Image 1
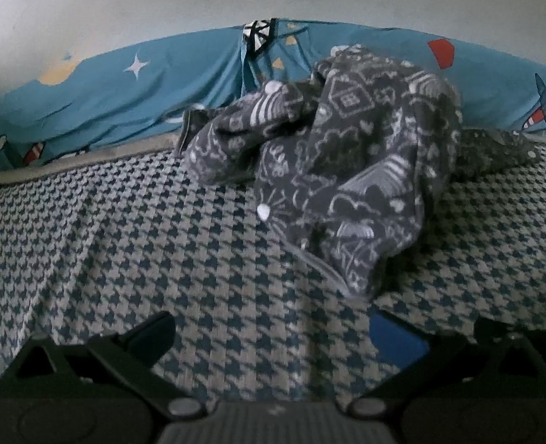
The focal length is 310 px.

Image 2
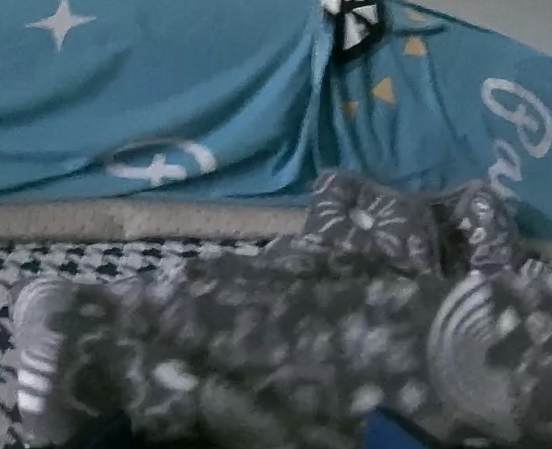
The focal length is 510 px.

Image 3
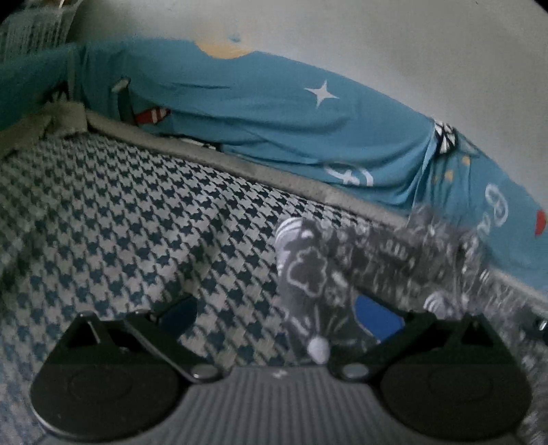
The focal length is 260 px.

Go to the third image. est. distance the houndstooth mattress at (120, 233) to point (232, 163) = 18.6 cm
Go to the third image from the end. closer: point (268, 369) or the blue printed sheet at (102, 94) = Point (268, 369)
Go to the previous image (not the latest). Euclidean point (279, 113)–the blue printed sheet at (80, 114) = 13.5 cm
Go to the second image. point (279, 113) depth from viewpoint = 34.5 cm
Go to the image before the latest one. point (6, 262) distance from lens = 28.5 cm
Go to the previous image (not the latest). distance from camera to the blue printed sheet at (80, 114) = 32.4 cm
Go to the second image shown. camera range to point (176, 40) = 33.1 cm
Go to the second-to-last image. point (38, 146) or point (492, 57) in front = Point (38, 146)
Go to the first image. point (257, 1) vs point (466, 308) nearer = Point (466, 308)
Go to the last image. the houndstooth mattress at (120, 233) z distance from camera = 21.3 cm
